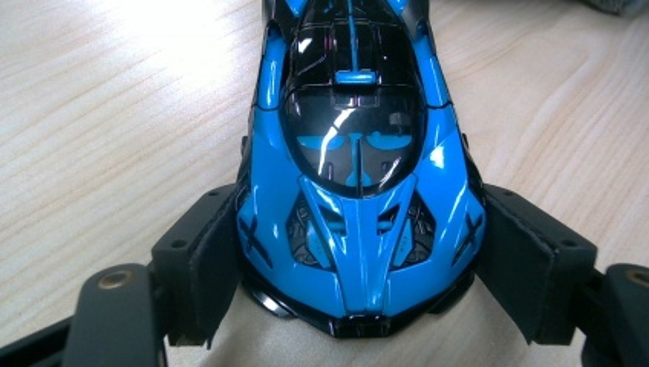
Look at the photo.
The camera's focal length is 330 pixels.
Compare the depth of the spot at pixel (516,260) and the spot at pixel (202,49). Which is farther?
the spot at pixel (202,49)

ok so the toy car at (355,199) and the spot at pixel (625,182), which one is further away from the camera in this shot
the spot at pixel (625,182)

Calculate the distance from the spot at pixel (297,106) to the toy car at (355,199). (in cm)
about 2.9 centimeters

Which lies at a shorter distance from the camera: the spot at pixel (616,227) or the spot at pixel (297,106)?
the spot at pixel (297,106)

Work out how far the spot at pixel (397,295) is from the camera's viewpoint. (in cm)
about 7.3 centimeters

